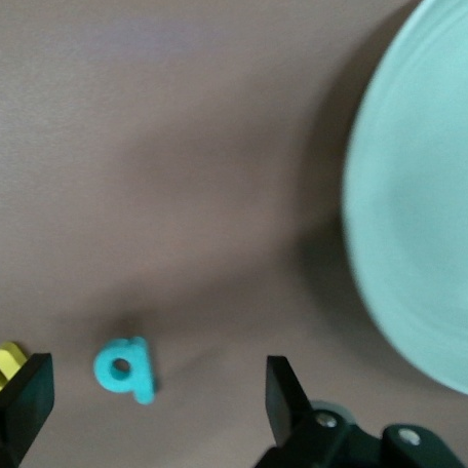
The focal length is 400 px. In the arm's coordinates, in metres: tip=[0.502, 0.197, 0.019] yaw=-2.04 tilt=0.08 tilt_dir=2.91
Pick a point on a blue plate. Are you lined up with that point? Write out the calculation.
Blue plate: at (429, 174)
Spot straight below the gripper: (164, 339)
Gap right in the image ≈ 0.117 m
Gap up in the image ≈ 0.077 m
Image right, in the arm's axes = (cos(yaw), sin(yaw)) = (cos(-2.04), sin(-2.04)) = (-0.452, -0.892)
Image up, in the arm's axes = (-sin(yaw), cos(yaw)) = (0.892, -0.452)
Move = gap right × image right + gap up × image up = 0.117 × (-0.452, -0.892) + 0.077 × (0.892, -0.452) = (0.016, -0.139) m
New position = tip + move = (0.502, 0.197) + (0.016, -0.139) = (0.518, 0.058) m
Distance to move = √(0.016² + (-0.139)²) = 0.140 m
Lined up (within 0.02 m)? 0.140 ≥ 0.02, so no
